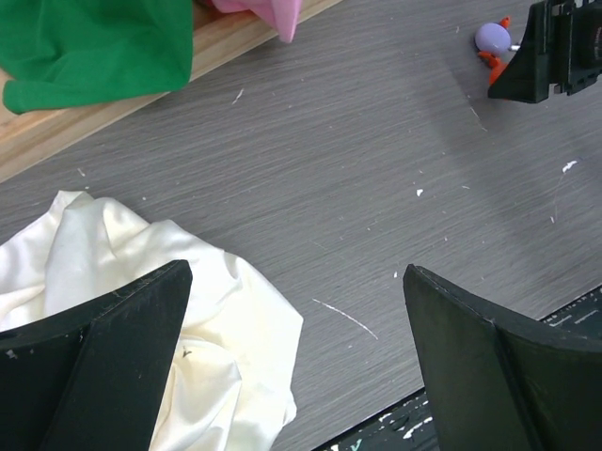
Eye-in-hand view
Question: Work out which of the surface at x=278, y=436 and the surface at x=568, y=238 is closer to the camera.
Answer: surface at x=278, y=436

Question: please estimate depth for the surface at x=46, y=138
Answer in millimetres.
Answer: 342

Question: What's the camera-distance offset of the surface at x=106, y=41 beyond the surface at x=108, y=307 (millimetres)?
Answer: 271

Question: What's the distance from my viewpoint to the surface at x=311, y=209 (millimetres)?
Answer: 406

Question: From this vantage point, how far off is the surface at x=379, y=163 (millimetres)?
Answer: 439

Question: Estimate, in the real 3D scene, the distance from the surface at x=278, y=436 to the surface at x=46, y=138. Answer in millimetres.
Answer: 353

